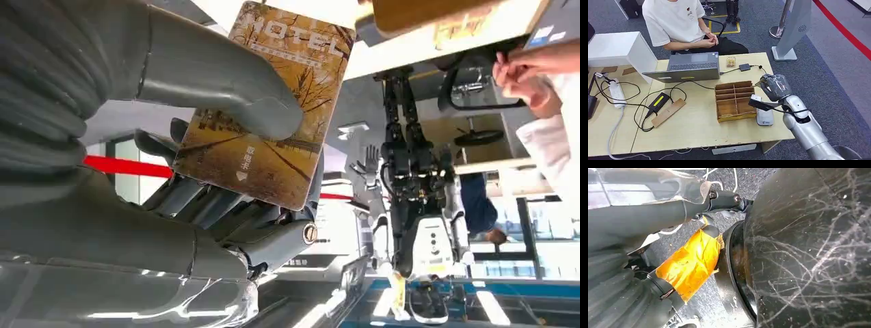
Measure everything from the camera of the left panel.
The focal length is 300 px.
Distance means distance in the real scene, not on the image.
### Distance between the spot at <444, 103> and the spot at <420, 16> please
It comes to 880mm.

### Please report the distance between the lens and the spot at <420, 16>.
It's about 156mm away.

### How far away from the viewer does the spot at <444, 103> sit?
Close to 923mm.

